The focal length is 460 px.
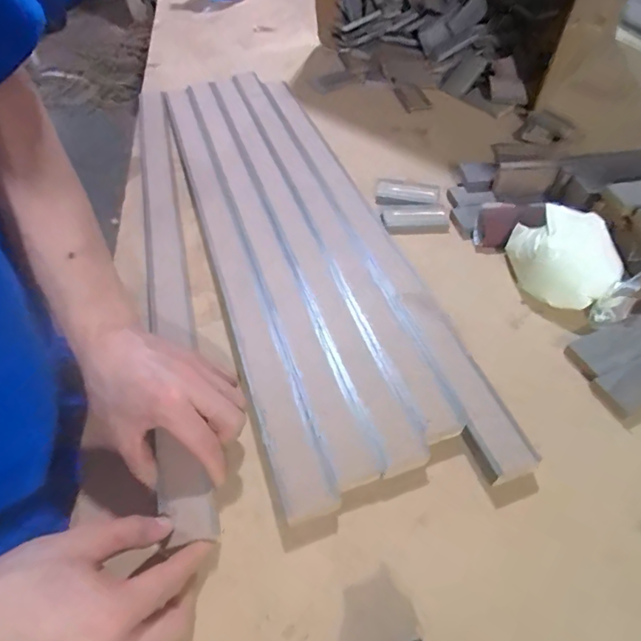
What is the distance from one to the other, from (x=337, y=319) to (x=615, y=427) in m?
0.266

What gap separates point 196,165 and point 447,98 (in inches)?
16.52

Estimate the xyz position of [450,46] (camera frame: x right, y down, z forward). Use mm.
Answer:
(237, -497, 827)

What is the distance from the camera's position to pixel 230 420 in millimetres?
352

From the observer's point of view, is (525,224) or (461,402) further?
(525,224)

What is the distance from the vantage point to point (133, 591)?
0.268 m

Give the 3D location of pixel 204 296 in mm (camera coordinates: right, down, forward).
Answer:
(-126, -26, 495)

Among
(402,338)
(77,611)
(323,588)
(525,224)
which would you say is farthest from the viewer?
(525,224)

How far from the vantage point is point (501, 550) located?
1.116 feet

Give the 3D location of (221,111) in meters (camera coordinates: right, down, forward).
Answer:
(-0.154, -0.328, 0.713)

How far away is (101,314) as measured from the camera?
34.5 cm

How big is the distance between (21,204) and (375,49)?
739mm

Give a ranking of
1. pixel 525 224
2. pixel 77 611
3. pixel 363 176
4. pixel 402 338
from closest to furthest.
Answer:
pixel 77 611 → pixel 402 338 → pixel 525 224 → pixel 363 176

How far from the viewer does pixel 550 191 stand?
0.581m

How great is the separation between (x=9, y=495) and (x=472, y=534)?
338 millimetres

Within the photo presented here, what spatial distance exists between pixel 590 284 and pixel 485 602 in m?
0.318

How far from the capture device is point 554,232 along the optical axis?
47.6 centimetres

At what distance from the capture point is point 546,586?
1.053 ft

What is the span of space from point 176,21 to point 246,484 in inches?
42.78

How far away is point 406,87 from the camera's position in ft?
2.531

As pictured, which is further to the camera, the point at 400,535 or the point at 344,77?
the point at 344,77

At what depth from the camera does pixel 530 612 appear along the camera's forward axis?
311 millimetres

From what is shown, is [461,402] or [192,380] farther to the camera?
[461,402]
